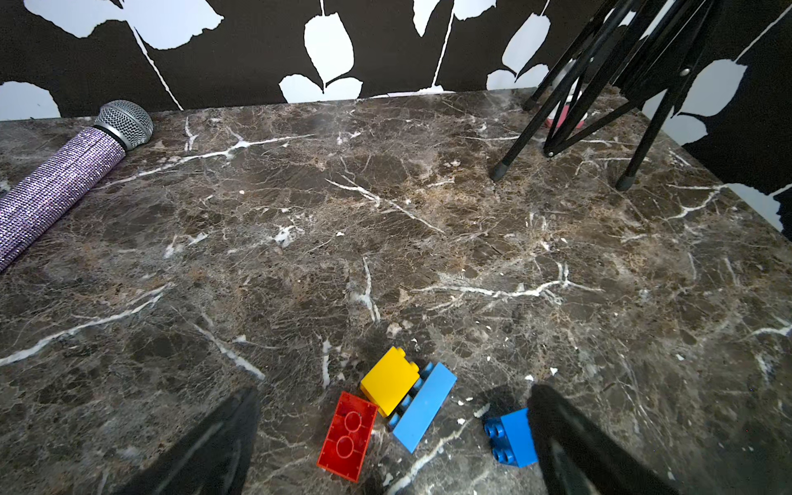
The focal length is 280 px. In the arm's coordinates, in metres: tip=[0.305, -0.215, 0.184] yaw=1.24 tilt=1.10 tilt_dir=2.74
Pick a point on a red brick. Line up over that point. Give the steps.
Red brick: at (346, 434)
Where the gripper would land: (364, 428)
Error right in the picture: about -0.014 m
Error up in the picture: about -0.004 m
Picture right, in the arm's axes = (cos(yaw), sin(yaw)) = (cos(1.24), sin(1.24)) = (0.325, 0.946)
Picture up, in the arm's axes = (-sin(yaw), cos(yaw)) = (-0.946, 0.325)
Move = error right * picture right + error up * picture up = -0.014 * (0.325, 0.946) + (-0.004) * (-0.946, 0.325) = (-0.001, -0.015) m
Target = tip + move = (0.305, -0.215) + (-0.001, -0.015) = (0.304, -0.230) m
Length of the move = sqrt((-0.001)^2 + (-0.015)^2) = 0.015 m
Lined up before the move (within 0.02 m)? 0.015 < 0.02, so yes
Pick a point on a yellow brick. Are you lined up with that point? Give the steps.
Yellow brick: at (390, 379)
Where the gripper would land: (364, 428)
Error right in the picture: about 0.019 m
Error up in the picture: about 0.031 m
Picture right, in the arm's axes = (cos(yaw), sin(yaw)) = (cos(1.24), sin(1.24)) = (0.325, 0.946)
Picture up, in the arm's axes = (-sin(yaw), cos(yaw)) = (-0.946, 0.325)
Move = error right * picture right + error up * picture up = 0.019 * (0.325, 0.946) + 0.031 * (-0.946, 0.325) = (-0.023, 0.028) m
Target = tip + move = (0.305, -0.215) + (-0.023, 0.028) = (0.282, -0.187) m
Length of the move = sqrt((-0.023)^2 + 0.028^2) = 0.036 m
Lined up (within 0.02 m)? 0.036 >= 0.02, so no
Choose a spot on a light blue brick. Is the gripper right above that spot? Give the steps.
Light blue brick: at (424, 401)
Where the gripper would land: (364, 428)
Error right in the picture: about 0.046 m
Error up in the picture: about 0.016 m
Picture right, in the arm's axes = (cos(yaw), sin(yaw)) = (cos(1.24), sin(1.24)) = (0.325, 0.946)
Picture up, in the arm's axes = (-sin(yaw), cos(yaw)) = (-0.946, 0.325)
Move = error right * picture right + error up * picture up = 0.046 * (0.325, 0.946) + 0.016 * (-0.946, 0.325) = (0.000, 0.049) m
Target = tip + move = (0.305, -0.215) + (0.000, 0.049) = (0.305, -0.166) m
Length of the move = sqrt(0.000^2 + 0.049^2) = 0.049 m
Lined up (within 0.02 m)? 0.049 >= 0.02, so no
